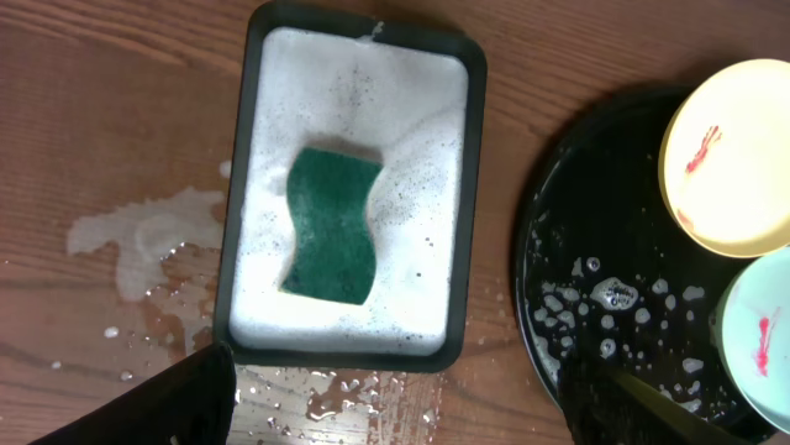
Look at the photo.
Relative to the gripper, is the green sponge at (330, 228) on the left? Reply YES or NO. YES.
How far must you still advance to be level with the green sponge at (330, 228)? 203 mm.
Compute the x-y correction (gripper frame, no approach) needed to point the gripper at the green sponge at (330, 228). Left: 52 mm; down: 66 mm.
